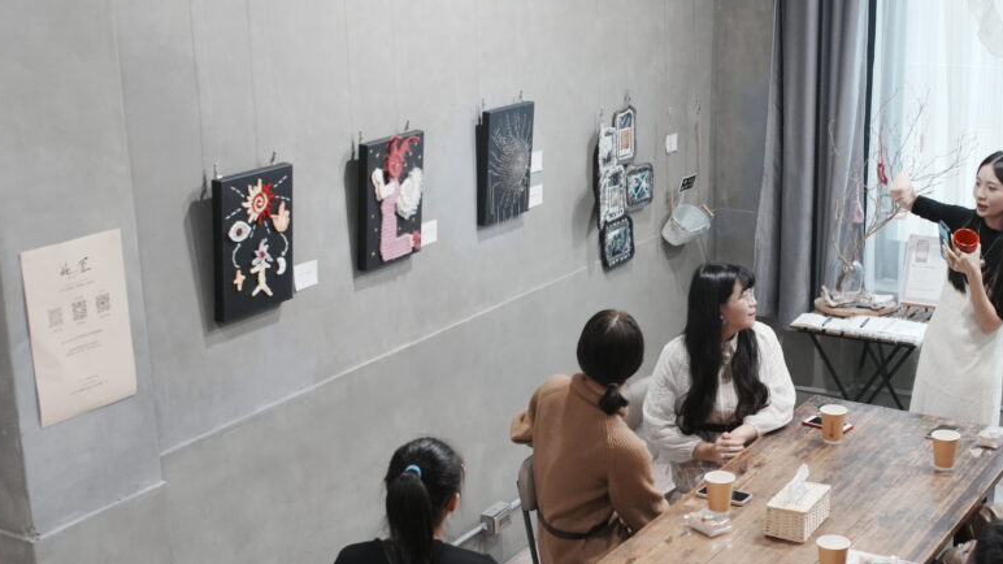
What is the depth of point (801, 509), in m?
4.25
